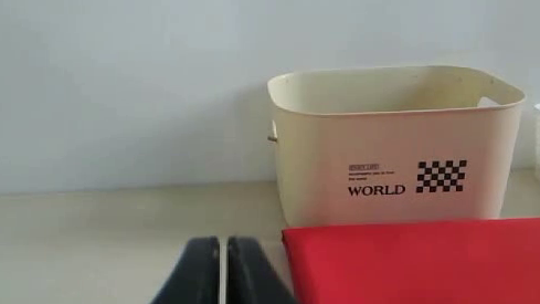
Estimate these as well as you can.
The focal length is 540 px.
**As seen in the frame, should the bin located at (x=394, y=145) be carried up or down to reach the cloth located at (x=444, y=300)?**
Down

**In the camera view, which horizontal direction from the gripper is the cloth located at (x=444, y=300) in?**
Right

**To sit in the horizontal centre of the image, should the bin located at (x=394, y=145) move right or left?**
Left

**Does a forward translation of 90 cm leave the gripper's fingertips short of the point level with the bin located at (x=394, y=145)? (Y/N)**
N

